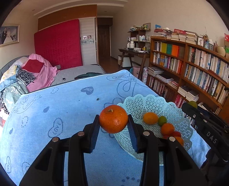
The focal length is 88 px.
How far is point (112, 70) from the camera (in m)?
2.895
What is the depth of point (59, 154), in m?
0.052
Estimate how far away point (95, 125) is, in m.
0.094
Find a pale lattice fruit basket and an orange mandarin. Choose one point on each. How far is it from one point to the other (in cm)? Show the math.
Pale lattice fruit basket: at (144, 103), depth ~ 26.8 cm
Orange mandarin: at (113, 118), depth ~ 10.1 cm
Difference in the image plane ~ 9.9 cm
Depth difference = 26.8 - 10.1 = 16.7 cm
Straight-line distance = sqrt(difference in the image plane**2 + depth difference**2) = sqrt(9.9**2 + 16.7**2) = 19.4 cm
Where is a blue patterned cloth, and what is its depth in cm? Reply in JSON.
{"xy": [57, 107], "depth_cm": 30.4}
